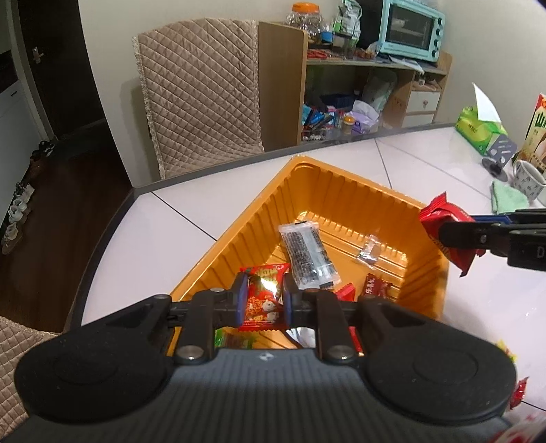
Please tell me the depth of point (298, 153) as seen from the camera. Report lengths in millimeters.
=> 438 mm
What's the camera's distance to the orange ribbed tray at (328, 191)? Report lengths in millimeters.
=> 314 mm
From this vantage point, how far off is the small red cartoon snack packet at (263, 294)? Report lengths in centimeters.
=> 13.9 cm
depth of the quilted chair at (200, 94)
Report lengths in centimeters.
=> 82.3 cm
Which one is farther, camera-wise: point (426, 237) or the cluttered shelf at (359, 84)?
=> the cluttered shelf at (359, 84)
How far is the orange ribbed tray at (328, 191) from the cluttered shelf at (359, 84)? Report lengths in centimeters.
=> 120.0 cm
